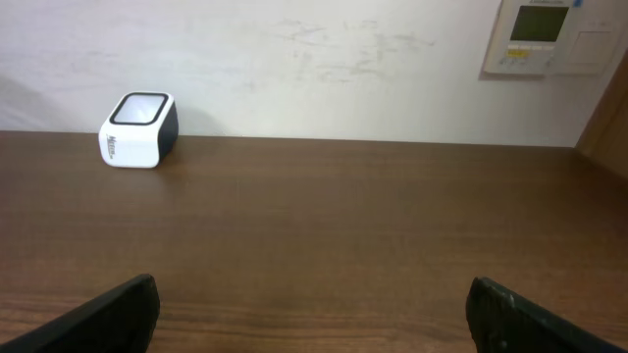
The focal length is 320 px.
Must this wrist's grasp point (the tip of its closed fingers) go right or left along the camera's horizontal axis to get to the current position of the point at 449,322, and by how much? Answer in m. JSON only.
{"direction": "right", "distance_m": 0.124}

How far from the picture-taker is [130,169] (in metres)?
0.499

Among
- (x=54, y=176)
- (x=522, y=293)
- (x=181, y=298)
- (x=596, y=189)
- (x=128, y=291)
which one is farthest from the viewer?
(x=596, y=189)

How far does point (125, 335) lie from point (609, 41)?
0.777 meters

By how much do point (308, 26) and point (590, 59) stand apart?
1.647 ft

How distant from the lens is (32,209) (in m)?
0.399

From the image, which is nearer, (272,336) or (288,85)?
(272,336)

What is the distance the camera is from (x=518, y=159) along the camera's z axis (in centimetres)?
59.4

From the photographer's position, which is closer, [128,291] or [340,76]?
[128,291]

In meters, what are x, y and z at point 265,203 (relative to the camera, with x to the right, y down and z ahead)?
(-0.062, 0.038, 0.432)

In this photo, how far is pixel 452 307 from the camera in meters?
0.296

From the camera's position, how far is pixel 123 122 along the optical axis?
1.615 ft

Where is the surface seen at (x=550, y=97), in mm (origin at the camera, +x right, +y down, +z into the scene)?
(454, -147, 597)

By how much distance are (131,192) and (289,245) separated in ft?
0.806

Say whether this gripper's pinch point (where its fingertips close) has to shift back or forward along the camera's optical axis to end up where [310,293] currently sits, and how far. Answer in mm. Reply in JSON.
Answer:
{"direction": "forward", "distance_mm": 208}

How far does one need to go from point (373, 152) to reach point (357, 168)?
0.248 ft

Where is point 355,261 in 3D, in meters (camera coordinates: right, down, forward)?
(0.048, 0.093, 0.343)

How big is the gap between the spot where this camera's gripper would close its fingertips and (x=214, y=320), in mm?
218

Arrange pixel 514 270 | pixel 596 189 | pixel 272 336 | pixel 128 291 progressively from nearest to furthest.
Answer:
pixel 128 291 → pixel 272 336 → pixel 514 270 → pixel 596 189

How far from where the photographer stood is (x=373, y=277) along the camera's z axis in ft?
1.064

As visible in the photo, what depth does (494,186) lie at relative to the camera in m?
0.497

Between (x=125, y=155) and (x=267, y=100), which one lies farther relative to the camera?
(x=267, y=100)

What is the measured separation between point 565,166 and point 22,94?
1.010 meters

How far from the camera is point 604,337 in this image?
27.5 cm

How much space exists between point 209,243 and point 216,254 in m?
0.020

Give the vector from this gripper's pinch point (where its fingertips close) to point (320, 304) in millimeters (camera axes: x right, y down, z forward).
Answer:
(9, 84, 198)

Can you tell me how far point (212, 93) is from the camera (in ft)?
1.924
